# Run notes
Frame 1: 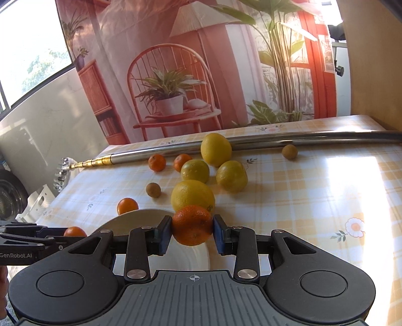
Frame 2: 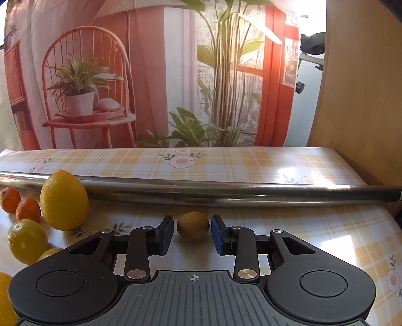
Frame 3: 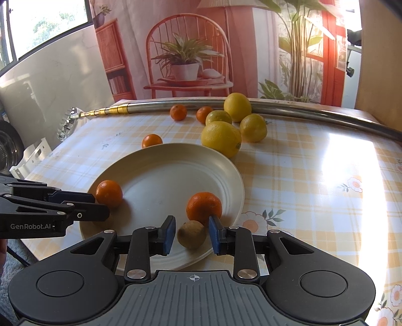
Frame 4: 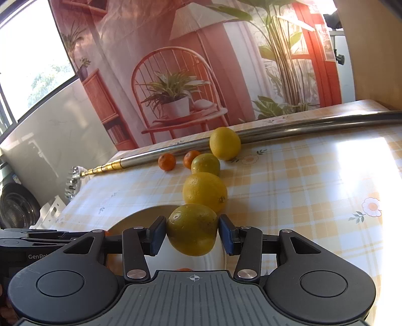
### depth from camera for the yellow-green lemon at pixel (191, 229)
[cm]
12.3 centimetres

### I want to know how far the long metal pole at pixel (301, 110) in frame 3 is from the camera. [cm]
33.5 centimetres

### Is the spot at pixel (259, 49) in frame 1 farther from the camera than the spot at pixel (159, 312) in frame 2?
Yes

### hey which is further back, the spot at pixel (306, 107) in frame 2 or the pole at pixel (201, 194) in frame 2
The spot at pixel (306, 107) in frame 2

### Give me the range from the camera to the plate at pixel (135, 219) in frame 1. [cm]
26.0 centimetres

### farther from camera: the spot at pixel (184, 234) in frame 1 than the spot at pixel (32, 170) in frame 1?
No

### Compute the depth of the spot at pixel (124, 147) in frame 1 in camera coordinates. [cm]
59.6 centimetres

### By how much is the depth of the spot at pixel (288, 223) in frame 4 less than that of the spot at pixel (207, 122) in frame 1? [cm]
61.1 centimetres

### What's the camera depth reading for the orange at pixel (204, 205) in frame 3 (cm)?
18.0 centimetres

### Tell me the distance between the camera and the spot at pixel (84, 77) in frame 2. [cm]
48.8 centimetres

